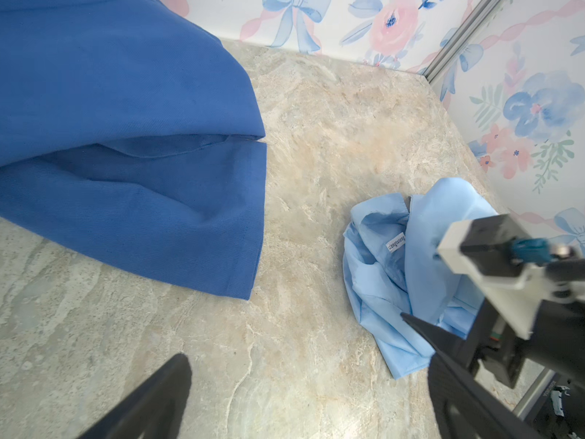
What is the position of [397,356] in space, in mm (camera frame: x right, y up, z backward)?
(137, -166, -305)

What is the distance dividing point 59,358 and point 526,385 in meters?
0.620

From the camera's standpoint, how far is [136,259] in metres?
0.257

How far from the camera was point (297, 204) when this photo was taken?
0.368 meters

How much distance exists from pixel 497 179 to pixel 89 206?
87.7cm

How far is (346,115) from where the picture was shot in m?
0.503

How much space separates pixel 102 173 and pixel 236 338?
218mm

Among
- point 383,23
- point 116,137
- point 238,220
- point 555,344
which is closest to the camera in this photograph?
point 555,344

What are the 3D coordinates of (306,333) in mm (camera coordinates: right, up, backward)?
(17, -129, -294)

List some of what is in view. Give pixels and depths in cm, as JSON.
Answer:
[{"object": "cloth", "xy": [378, 273], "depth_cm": 31.5}]

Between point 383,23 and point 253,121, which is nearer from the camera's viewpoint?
point 253,121

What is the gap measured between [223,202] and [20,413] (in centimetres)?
22.9

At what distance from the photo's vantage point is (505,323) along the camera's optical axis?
0.604 ft

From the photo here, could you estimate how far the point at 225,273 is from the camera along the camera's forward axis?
0.283m

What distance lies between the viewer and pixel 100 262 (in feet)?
0.847

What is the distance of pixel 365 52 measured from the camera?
63.0cm

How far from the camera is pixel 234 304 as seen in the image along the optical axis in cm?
28.1

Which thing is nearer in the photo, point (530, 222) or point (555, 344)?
point (555, 344)
